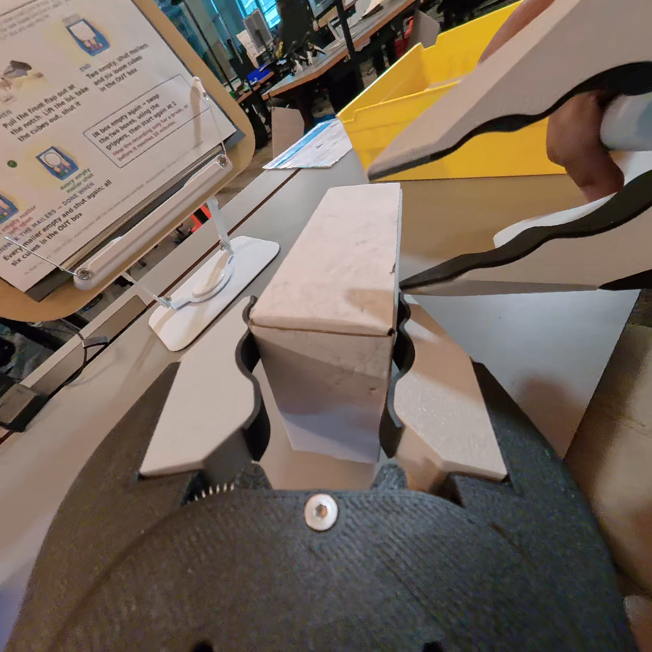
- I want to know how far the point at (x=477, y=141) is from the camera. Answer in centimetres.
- Approx. 29.5 centimetres
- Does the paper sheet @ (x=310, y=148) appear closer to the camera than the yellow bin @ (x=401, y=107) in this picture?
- No
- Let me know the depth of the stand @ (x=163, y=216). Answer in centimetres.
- Approx. 29.0 centimetres
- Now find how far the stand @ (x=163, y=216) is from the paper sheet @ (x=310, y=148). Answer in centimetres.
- Approx. 52.8 centimetres
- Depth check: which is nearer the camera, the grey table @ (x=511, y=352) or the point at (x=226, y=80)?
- The grey table @ (x=511, y=352)
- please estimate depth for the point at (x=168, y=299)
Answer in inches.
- Approx. 17.2 inches
